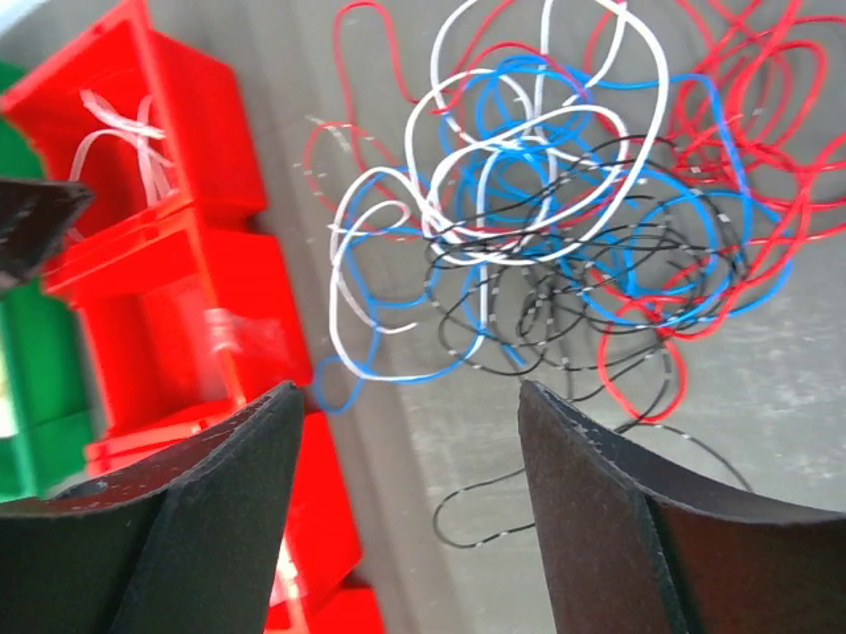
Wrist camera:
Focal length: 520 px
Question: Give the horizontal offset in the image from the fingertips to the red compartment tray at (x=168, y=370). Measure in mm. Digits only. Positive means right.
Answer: -194

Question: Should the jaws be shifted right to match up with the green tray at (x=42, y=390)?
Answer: No

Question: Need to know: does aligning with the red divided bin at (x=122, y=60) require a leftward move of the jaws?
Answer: Yes

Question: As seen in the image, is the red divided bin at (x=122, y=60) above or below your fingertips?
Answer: Above

